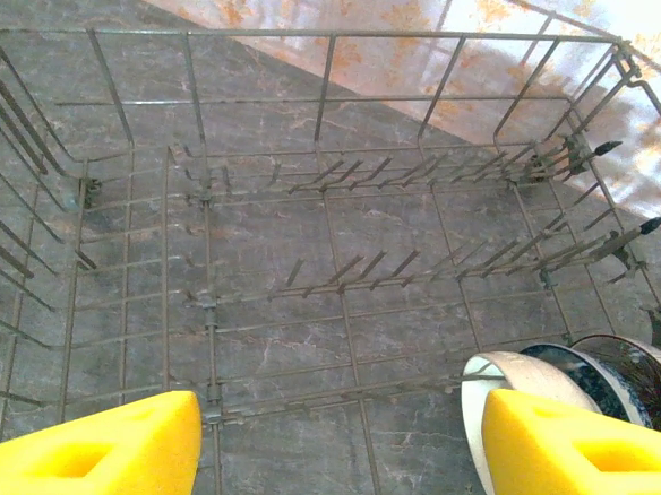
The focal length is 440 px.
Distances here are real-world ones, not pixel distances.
The segment joining the spot at pixel (91, 161) and the spot at pixel (394, 417) has a length of 38.1 cm.
The 3D distance between the spot at pixel (256, 270) and the spot at pixel (484, 197) comes to 26.5 cm.
The spot at pixel (352, 77) has a depth from the camera of 53.9 cm.
The direct distance between the spot at pixel (341, 260) and the spot at pixel (352, 274) works out to 1.7 cm.
